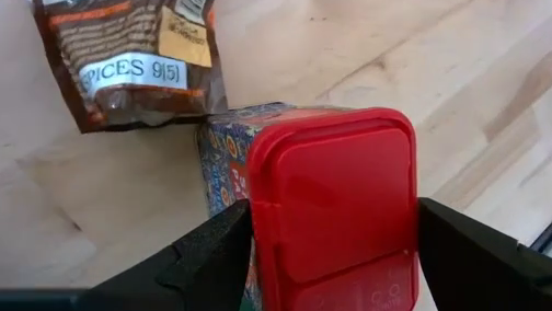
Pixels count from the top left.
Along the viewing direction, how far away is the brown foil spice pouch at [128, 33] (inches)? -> approximately 4.3 in
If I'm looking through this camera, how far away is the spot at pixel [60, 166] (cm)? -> approximately 13.5 cm
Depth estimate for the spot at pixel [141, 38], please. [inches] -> approximately 4.2 in
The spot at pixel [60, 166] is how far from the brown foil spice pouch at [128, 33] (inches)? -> approximately 2.4 in
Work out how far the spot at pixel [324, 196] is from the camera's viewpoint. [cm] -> approximately 8.3 cm
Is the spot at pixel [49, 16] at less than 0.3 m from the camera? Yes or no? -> yes
